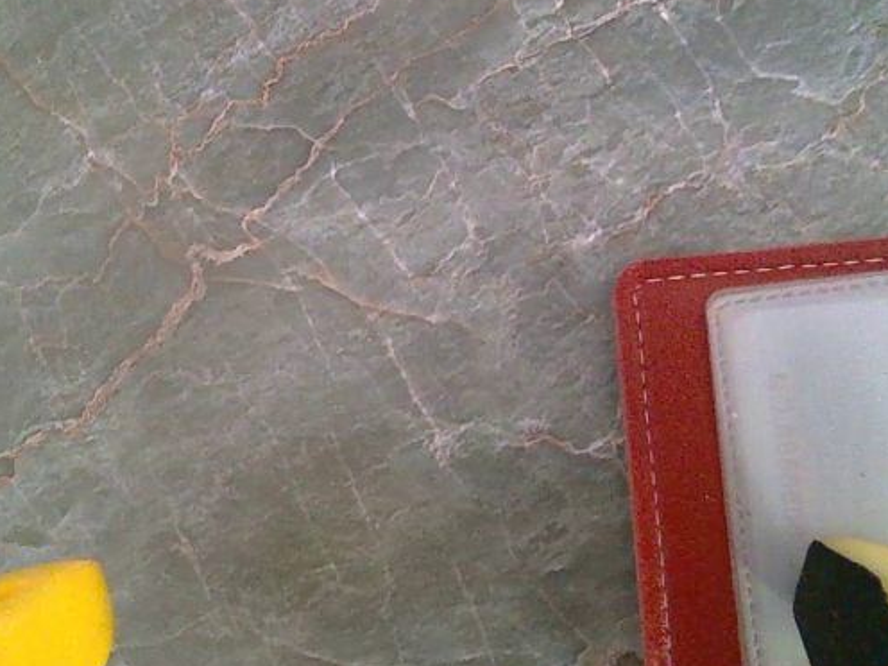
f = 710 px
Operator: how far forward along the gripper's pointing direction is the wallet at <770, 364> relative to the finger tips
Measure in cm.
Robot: 2.0 centimeters
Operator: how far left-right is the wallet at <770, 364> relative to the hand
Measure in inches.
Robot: Right 1.8 inches
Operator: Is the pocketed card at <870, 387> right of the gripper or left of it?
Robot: Right
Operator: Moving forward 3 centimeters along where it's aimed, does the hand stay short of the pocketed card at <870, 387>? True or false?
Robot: False
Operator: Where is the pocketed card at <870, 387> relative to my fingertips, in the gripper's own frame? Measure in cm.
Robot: Right 5.7 centimeters; up 2.2 centimeters; forward 1.3 centimeters
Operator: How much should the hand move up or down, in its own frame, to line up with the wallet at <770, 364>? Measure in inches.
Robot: Up 0.9 inches
